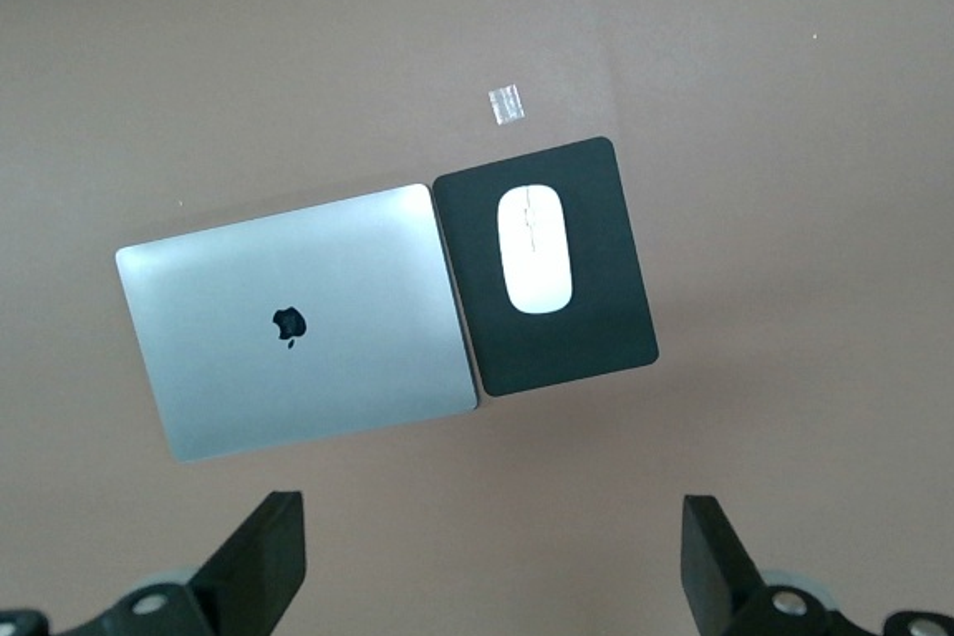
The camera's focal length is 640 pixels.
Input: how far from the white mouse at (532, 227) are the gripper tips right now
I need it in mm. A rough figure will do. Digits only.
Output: 415
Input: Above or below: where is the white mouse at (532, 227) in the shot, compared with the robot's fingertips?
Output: above
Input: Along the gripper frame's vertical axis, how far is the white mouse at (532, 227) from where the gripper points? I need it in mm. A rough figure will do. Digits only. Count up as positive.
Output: 61
